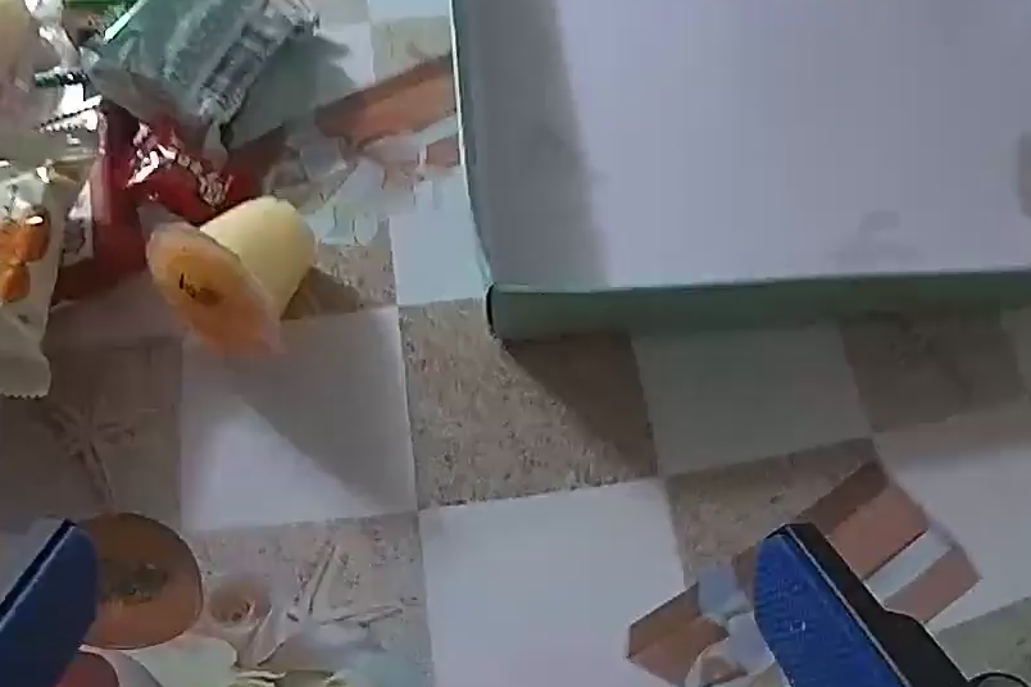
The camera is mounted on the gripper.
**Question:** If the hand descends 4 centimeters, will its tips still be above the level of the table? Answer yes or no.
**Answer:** yes

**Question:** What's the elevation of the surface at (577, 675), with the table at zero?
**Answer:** approx. 0.0 centimeters

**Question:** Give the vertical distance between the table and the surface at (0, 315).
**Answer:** approx. 4.4 centimeters

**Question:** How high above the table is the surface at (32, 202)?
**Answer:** approx. 4.8 centimeters

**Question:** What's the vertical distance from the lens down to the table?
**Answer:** approx. 20.7 centimeters

